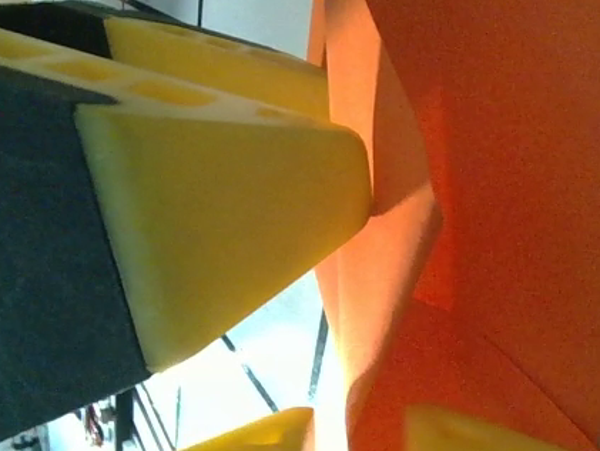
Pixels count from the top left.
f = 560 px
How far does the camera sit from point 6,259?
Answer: 6.9 cm
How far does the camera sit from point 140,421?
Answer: 34.4 cm
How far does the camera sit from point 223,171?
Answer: 7.0 cm
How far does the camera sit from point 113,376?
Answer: 7.4 cm
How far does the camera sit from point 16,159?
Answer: 6.5 cm
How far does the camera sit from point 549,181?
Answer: 8.4 cm
